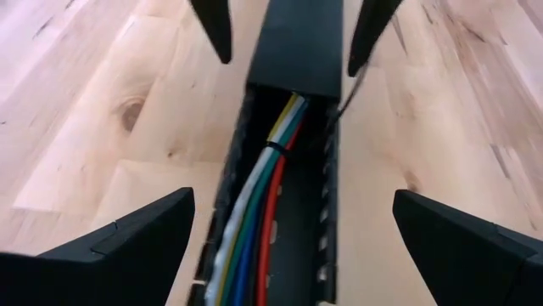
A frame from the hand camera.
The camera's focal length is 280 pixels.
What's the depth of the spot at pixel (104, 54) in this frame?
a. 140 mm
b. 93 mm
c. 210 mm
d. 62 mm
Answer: c
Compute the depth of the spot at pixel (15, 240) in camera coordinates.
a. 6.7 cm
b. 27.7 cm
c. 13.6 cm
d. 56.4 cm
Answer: c
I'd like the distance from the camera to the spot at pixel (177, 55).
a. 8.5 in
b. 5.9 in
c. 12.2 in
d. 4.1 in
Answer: a
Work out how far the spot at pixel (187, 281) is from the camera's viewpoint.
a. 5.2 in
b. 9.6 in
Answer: a
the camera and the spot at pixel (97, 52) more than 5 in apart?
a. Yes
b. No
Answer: a
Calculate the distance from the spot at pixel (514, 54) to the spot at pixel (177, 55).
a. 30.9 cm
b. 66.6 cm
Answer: a
